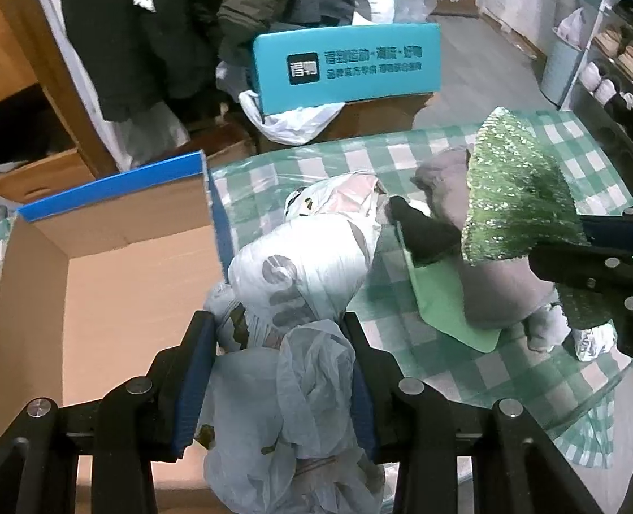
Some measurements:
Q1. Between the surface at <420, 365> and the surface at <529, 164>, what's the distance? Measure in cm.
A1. approx. 23 centimeters

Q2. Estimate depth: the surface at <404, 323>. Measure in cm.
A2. approx. 33 centimeters

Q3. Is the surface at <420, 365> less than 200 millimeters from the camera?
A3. nope

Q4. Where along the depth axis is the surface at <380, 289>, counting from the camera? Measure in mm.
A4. approx. 348 millimeters

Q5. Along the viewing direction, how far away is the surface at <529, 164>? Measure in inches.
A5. approx. 5 inches

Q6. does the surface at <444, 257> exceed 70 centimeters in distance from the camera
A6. nope

